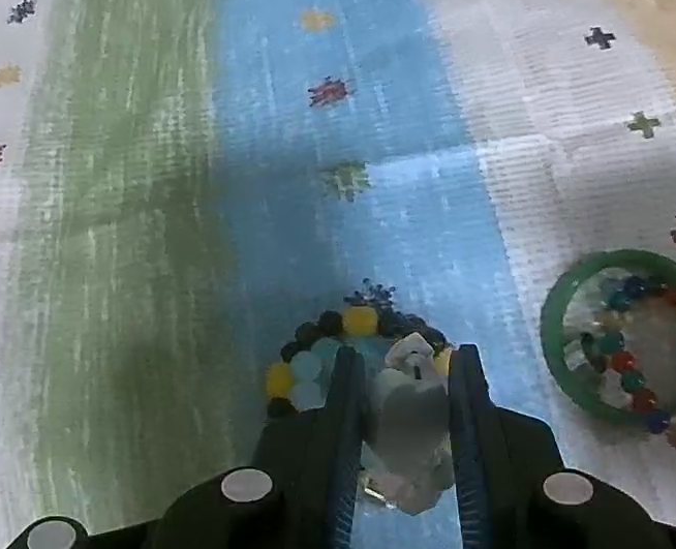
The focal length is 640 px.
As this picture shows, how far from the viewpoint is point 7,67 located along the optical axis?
0.329 m

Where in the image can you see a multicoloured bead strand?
(632, 359)

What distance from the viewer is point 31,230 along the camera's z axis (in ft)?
0.909

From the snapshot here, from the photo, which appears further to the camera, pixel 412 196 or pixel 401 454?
pixel 412 196

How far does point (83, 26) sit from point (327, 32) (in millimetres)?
150

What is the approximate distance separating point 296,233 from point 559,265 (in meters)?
0.110

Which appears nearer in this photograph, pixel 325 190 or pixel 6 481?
pixel 6 481

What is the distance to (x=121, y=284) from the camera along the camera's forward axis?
26.2 centimetres

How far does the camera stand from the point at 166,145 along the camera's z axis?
11.55 inches

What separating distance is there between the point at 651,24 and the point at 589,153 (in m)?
0.109

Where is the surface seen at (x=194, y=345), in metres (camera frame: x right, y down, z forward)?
(-0.057, 0.029, 0.248)

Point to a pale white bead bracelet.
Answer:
(410, 426)

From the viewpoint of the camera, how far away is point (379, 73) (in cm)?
30.1

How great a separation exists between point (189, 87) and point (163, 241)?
89mm

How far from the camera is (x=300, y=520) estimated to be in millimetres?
80

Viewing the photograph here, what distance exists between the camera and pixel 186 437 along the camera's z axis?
0.758 ft

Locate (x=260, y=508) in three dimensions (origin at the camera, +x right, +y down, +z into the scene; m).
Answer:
(-0.010, 0.030, 0.079)

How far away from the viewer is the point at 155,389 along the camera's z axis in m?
0.240

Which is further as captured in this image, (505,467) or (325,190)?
(325,190)

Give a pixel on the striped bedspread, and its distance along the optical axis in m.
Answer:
(147, 110), 0.305 m
